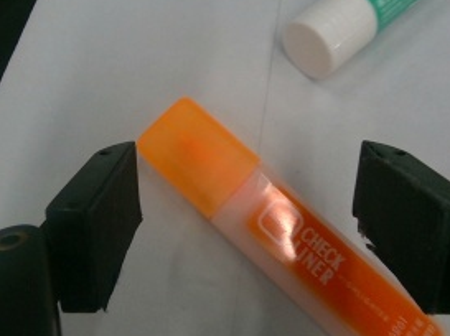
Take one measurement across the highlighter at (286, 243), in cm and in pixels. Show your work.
Actual size: about 2.5 cm
Endpoints: (262, 269), (315, 213)
Apparent size = sqrt((315 - 262)^2 + (269 - 213)^2) = 77 px
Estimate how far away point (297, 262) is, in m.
0.11
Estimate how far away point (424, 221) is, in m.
0.07
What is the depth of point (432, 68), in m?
0.15
